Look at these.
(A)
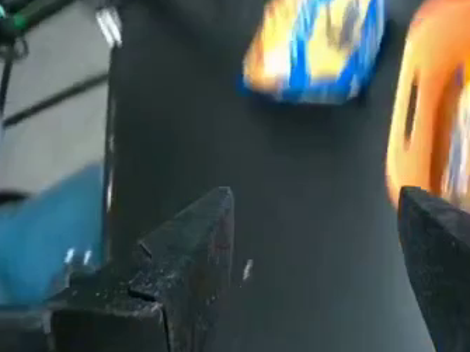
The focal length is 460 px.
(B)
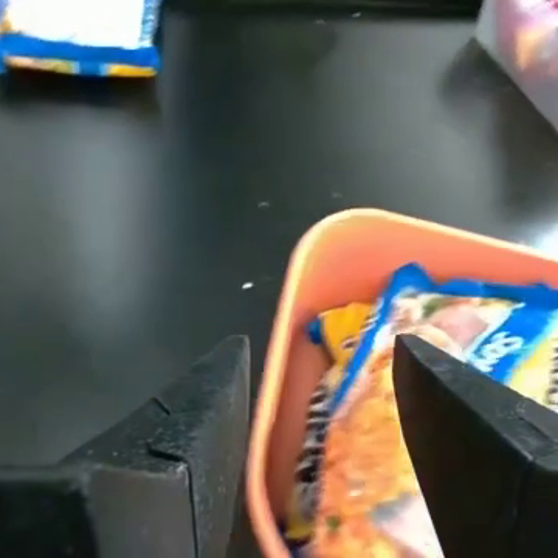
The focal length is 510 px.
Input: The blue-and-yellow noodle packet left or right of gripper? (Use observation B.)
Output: Left
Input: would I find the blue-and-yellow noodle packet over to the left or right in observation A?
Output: Right
